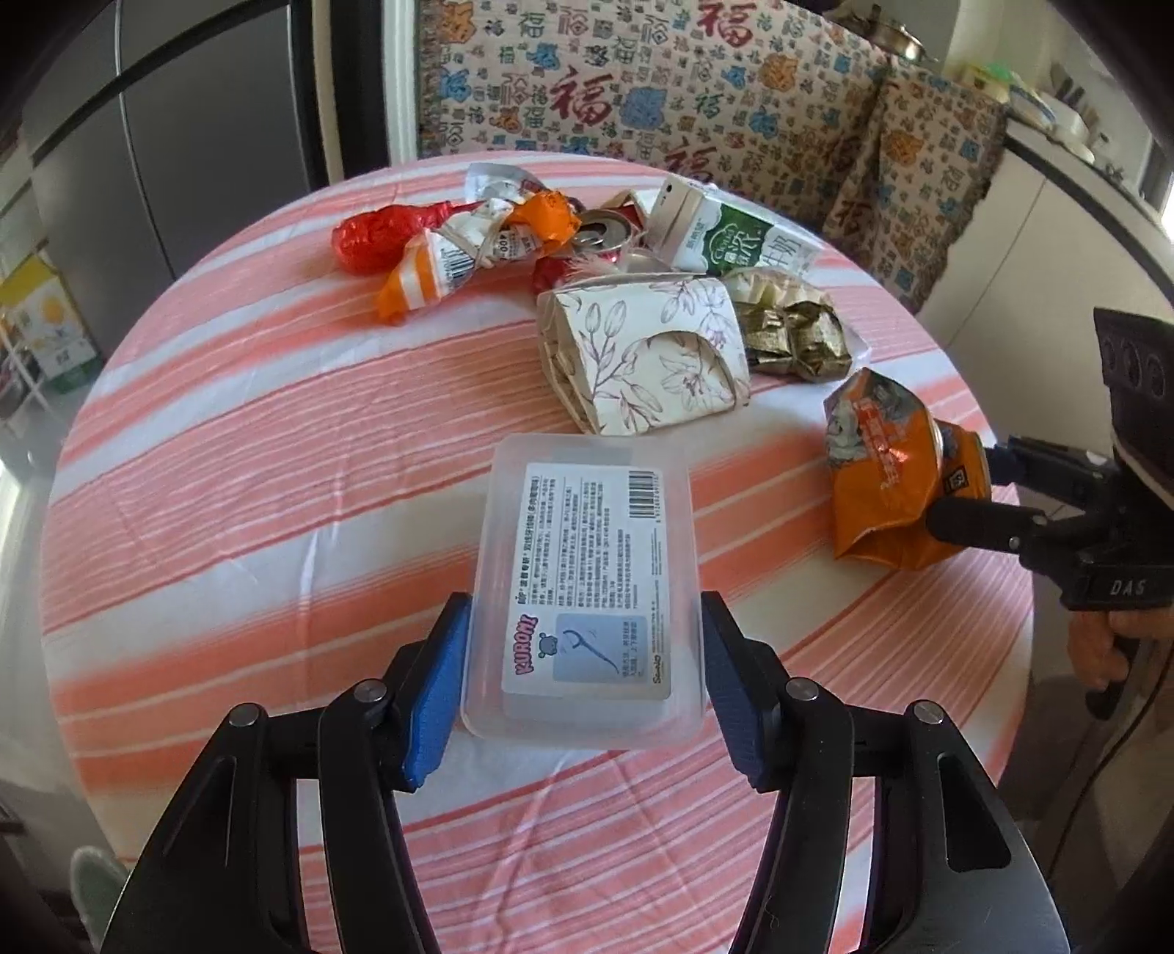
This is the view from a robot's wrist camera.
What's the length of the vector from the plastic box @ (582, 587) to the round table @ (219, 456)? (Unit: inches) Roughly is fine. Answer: 6
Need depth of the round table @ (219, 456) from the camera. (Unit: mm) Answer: 138
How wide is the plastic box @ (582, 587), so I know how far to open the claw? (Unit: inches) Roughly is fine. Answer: 2
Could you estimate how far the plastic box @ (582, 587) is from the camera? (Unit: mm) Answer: 105
